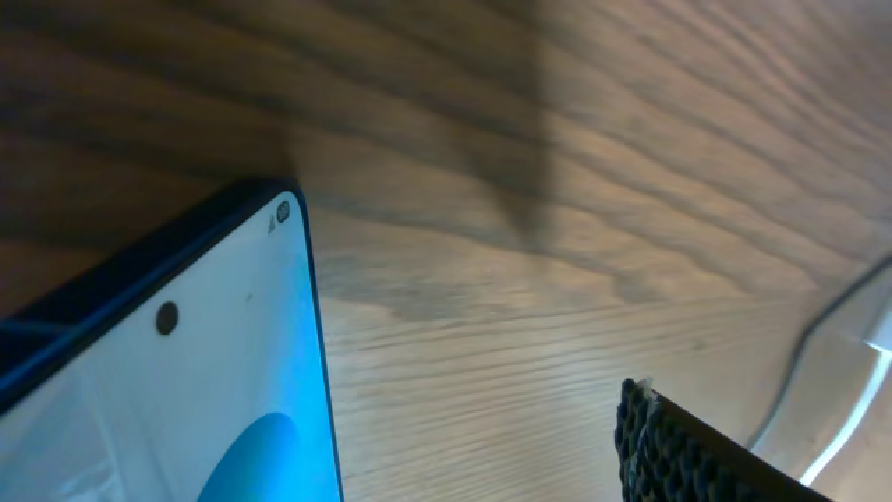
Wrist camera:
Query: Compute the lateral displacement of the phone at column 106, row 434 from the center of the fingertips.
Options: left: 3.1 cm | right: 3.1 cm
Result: left: 3.1 cm
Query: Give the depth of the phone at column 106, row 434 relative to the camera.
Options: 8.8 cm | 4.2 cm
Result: 4.2 cm
